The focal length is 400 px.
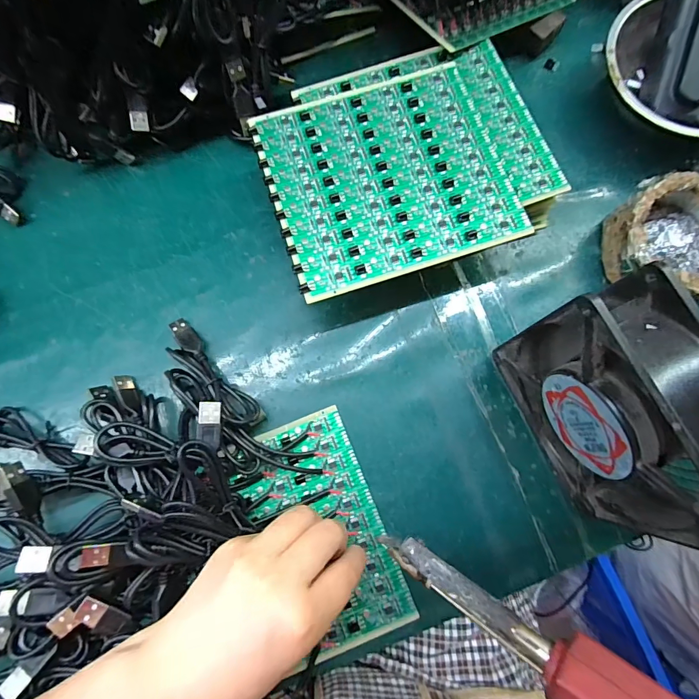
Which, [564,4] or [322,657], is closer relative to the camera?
[322,657]

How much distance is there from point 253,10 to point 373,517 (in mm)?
352

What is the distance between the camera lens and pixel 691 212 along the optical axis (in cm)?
29.8

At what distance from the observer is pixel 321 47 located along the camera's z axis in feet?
1.140

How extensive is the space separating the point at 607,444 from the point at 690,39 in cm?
29.5

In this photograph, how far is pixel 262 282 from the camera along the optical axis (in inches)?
11.92

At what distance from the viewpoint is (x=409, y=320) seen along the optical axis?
29.2 cm

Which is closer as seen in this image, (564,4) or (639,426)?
(639,426)

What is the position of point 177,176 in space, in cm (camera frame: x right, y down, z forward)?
(-14.1, -14.1, 32.6)

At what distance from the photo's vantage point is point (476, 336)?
290mm

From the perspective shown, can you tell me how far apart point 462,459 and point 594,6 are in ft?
1.269

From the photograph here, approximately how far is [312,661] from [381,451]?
0.436ft

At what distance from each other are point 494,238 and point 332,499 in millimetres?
202

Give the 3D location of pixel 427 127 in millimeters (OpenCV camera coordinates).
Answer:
(53, -153, 279)

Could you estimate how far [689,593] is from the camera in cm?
65.3

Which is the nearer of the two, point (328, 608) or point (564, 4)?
point (328, 608)

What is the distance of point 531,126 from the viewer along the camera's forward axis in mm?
284

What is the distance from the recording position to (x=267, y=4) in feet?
0.909

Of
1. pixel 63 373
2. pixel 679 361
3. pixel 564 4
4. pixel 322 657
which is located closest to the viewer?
pixel 679 361

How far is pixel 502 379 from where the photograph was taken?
28.3 cm

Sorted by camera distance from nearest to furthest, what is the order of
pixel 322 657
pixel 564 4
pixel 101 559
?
pixel 101 559, pixel 322 657, pixel 564 4

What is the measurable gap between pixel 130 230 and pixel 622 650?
1146 millimetres

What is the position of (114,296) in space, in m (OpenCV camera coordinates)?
(-0.177, -0.040, 0.300)
